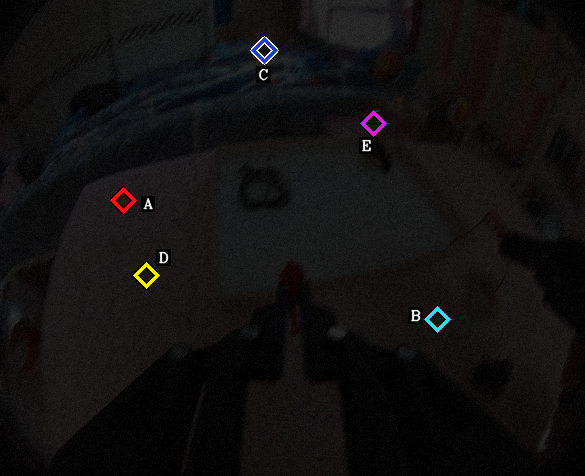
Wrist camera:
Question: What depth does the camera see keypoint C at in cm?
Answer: 162.0cm.

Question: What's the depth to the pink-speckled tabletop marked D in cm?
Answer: 22.0cm.

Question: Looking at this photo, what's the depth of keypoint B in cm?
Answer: 20.6cm.

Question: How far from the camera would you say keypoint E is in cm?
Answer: 65.7cm.

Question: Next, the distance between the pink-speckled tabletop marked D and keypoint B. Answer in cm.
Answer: 33.9cm.

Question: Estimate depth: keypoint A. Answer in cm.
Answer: 28.7cm.

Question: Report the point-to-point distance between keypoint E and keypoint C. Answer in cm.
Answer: 175.6cm.

